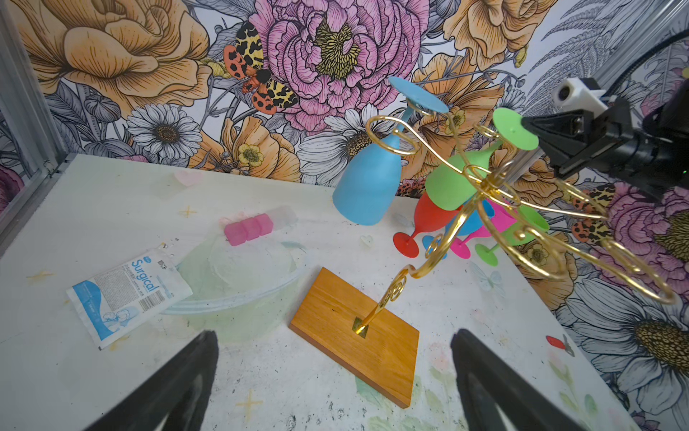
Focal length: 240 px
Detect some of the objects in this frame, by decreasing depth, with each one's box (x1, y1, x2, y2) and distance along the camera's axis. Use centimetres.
- red wine glass: [393, 192, 461, 258]; 53.3 cm
- white surgical packet: [67, 249, 192, 349]; 32.4 cm

